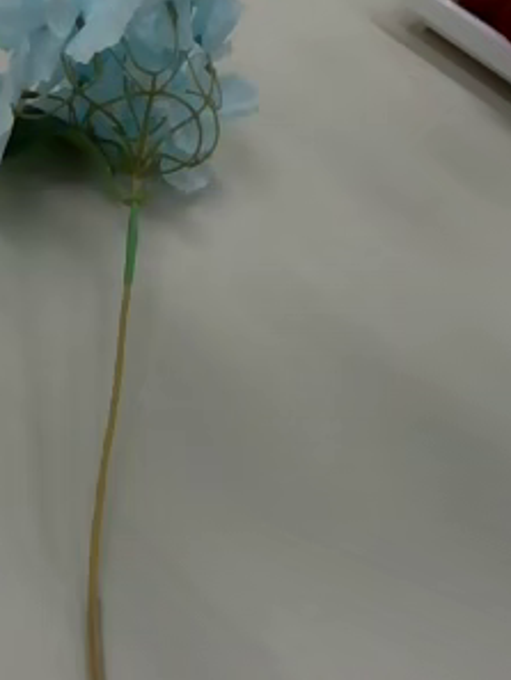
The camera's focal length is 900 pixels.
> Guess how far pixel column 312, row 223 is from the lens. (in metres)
0.480 m.
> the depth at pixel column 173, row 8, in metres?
0.363 m.
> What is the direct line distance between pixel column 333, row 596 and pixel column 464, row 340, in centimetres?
17.8 cm.
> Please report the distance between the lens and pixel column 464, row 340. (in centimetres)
47.0 cm.
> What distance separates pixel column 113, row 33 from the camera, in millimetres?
335 mm.
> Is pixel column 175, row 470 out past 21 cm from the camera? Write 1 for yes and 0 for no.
1
